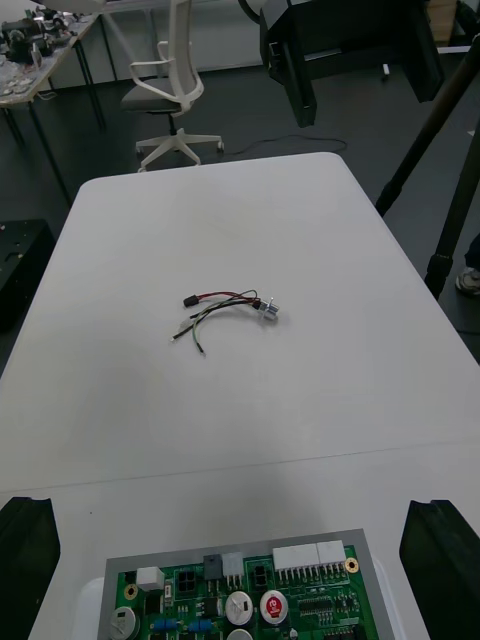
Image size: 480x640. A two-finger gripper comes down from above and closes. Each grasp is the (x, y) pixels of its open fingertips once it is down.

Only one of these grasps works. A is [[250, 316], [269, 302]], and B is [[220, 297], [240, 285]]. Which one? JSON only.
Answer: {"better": "A", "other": "misses"}

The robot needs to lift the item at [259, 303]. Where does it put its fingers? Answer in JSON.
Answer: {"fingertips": [[242, 310], [251, 294]]}

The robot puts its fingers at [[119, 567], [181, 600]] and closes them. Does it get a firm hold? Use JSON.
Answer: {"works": true}

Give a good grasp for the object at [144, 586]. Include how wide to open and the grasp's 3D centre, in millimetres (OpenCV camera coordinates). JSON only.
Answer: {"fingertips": [[150, 608], [152, 552]], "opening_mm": 34, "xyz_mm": [-58, 182, 273]}

